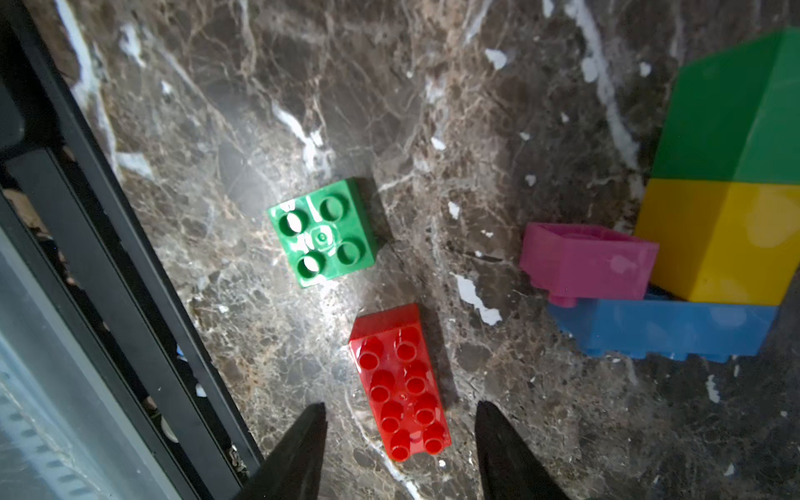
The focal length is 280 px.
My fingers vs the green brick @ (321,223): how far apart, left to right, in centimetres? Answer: Left 2.8 centimetres.
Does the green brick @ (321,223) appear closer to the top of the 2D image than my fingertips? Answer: Yes.
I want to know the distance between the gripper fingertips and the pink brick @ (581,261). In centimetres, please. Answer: 8.0 centimetres.
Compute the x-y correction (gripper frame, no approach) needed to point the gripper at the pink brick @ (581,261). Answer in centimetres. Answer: Right 6.2 centimetres, up 4.4 centimetres.
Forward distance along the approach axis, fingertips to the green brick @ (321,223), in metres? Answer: 0.034 metres.
